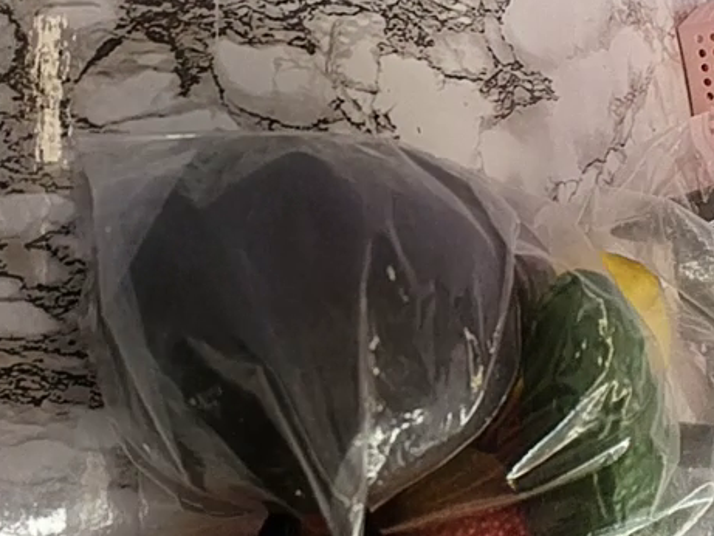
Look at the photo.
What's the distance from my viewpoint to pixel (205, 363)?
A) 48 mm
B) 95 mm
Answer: B)
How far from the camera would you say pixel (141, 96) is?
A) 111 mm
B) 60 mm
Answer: A)
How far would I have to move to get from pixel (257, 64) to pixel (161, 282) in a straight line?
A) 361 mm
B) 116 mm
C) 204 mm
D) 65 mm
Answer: D)
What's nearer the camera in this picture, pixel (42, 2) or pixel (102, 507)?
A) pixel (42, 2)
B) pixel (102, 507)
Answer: A)
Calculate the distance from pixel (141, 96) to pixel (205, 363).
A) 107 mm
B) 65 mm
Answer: B)
